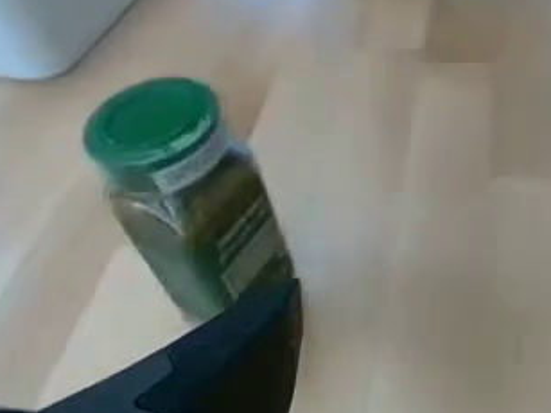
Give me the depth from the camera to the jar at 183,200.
7.9 in.
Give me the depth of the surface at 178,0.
18.9 in.
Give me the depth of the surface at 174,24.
18.0 in.
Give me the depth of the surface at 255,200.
8.6 in.
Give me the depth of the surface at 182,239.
8.2 in.
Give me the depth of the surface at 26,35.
16.2 in.
